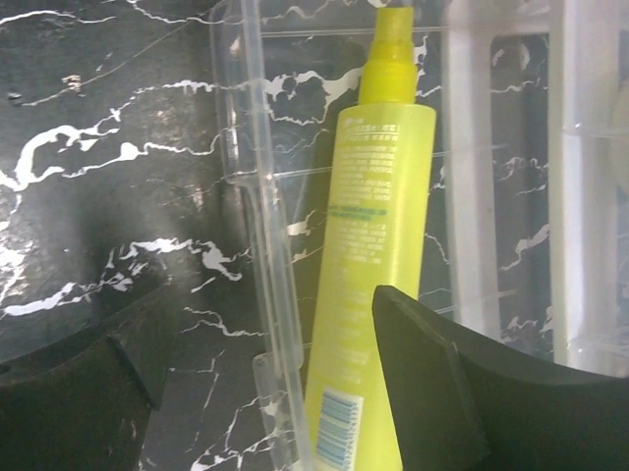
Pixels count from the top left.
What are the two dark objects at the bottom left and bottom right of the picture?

The gripper's fingers

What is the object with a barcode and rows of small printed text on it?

It is a plastic bottle.

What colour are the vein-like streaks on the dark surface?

The streaks are white.

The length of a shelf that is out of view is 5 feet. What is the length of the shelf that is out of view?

5 feet

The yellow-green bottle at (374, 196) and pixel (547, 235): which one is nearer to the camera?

yellow-green bottle at (374, 196)

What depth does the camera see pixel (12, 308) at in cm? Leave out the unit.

15.3

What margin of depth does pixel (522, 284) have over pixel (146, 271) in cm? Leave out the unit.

9.4

